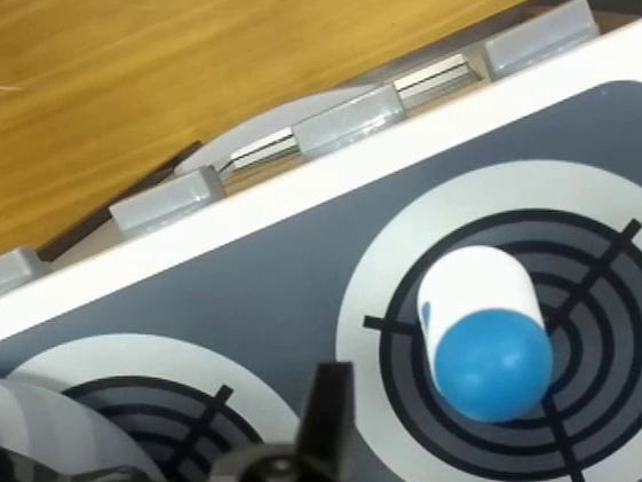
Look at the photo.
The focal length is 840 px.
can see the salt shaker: true
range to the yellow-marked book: no yellow-marked book in this image
